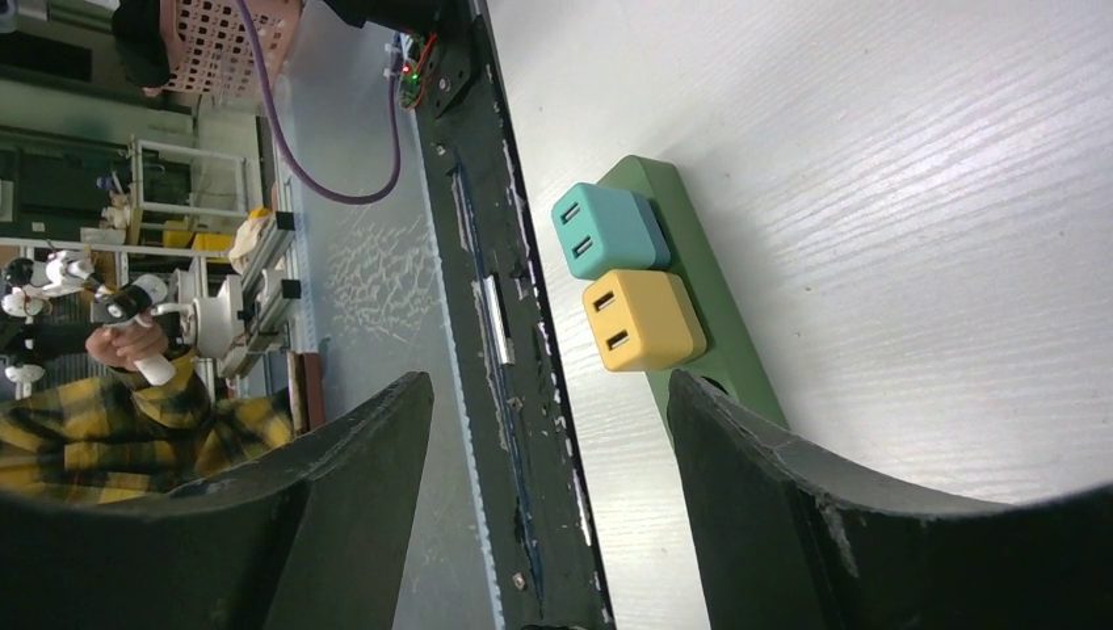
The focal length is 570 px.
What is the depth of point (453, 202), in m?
0.479
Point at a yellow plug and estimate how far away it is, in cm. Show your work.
Position in the image: (643, 320)
Opposite edges: (627, 271), (661, 369)
Span in pixels = √((661 − 627)² + (369 − 271)²) = 104 px
Actual span ≈ 4.4 cm
Depth = focal length × actual span ÷ span in pixels = 570 × 4.4 ÷ 104 = 24.1 cm
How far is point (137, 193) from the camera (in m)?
4.015
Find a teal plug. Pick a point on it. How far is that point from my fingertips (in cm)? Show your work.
Where the fingertips would meet: pixel (547, 381), depth ≈ 15.0 cm
Teal plug: pixel (608, 229), depth ≈ 24.6 cm
Ahead = object depth − fingertip depth = 24.6 − 15.0 = 9.6 cm
Right of the fingertips ≈ 2.5 cm
Down from the fingertips ≈ -5.5 cm
Distance = √(ahead² + right² + down²) = √(9.6² + 2.5² + (-5.5)²) = 11.3 cm
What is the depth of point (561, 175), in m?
0.380
